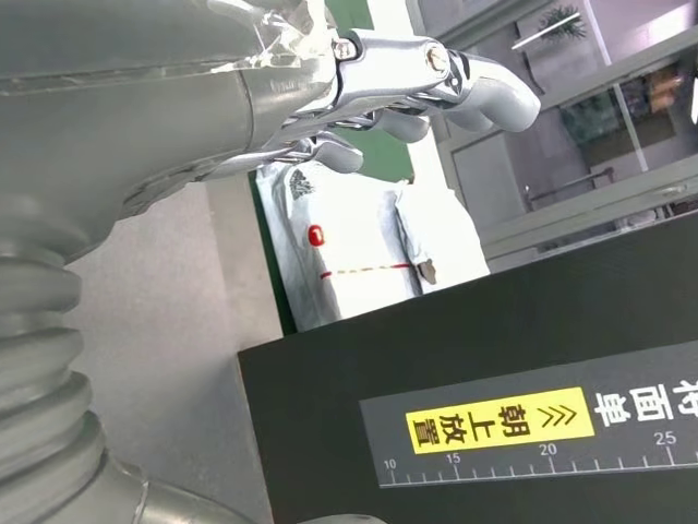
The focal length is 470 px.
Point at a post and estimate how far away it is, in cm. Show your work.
Location: (593, 381)
Opposite edges: (605, 357), (612, 471)
Size in the image = √((612 - 605)² + (471 - 357)²) = 114 px
Real size ≈ 4.6 cm
Distance from the camera = focal length · real size / size in the image = 470 · 4.6 / 114 = 19.0 cm
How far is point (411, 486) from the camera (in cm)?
23.4
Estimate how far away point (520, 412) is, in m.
0.205
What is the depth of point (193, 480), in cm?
24.8
